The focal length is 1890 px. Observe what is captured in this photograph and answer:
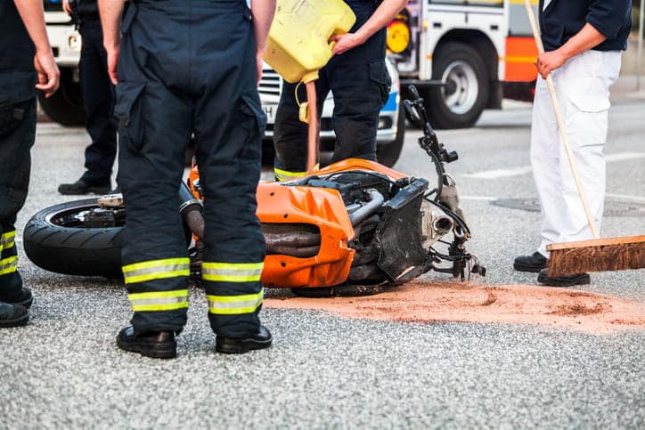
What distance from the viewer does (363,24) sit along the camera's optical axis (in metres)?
9.75

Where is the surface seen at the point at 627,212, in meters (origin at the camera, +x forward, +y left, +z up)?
(13.53, -2.19, 0.02)

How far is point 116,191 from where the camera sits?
1212 centimetres

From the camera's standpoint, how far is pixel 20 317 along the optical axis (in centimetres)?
699

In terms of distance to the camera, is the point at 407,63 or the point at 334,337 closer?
the point at 334,337

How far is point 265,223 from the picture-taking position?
25.8 feet

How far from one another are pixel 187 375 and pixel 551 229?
398cm

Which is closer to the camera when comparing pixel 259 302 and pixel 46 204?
pixel 259 302

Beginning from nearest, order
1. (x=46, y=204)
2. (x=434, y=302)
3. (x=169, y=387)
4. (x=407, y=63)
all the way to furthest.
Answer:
(x=169, y=387)
(x=434, y=302)
(x=46, y=204)
(x=407, y=63)

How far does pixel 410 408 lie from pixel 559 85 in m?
4.00

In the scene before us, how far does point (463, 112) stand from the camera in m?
26.1

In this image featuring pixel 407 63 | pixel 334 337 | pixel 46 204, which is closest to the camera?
pixel 334 337

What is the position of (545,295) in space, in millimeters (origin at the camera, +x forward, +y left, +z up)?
(8535, -1010, -363)

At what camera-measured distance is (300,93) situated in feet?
32.8

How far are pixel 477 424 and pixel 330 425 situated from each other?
0.44 metres

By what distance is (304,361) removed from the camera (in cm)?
635

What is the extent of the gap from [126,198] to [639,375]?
5.93ft

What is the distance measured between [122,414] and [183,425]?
222mm

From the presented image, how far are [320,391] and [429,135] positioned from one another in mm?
3811

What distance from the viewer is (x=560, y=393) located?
233 inches

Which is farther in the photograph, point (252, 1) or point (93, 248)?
point (93, 248)

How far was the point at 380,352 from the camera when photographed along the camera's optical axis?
6577 mm

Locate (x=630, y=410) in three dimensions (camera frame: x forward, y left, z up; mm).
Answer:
(5693, -929, -592)
